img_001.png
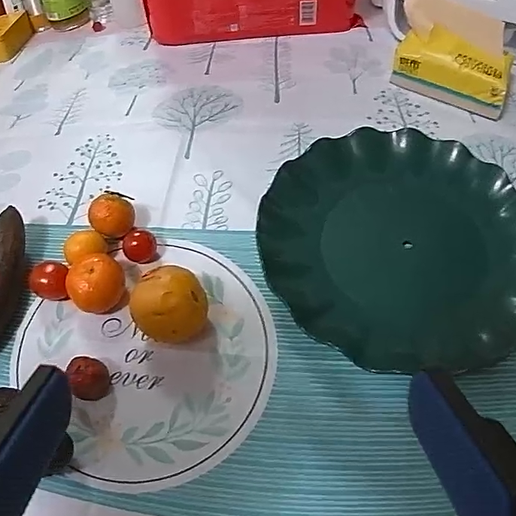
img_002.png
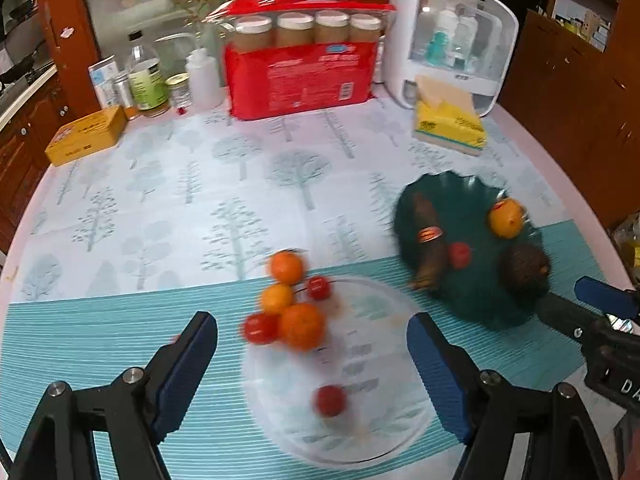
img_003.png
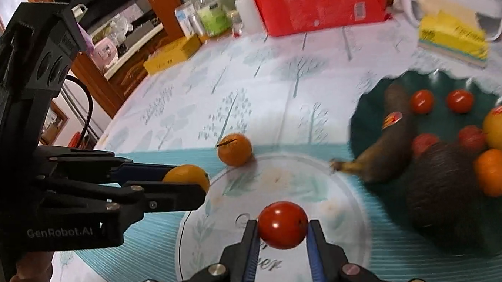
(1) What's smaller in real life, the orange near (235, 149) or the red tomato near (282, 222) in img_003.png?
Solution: the red tomato
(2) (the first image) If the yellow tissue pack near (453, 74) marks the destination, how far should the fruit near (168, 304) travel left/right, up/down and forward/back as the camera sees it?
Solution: 0.276m to the right, then 0.220m up, then 0.148m forward
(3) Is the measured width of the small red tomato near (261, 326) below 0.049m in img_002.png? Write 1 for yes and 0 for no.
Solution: 1
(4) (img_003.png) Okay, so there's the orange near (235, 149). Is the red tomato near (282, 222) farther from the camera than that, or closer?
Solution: closer
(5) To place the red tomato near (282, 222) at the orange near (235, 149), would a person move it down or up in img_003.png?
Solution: up
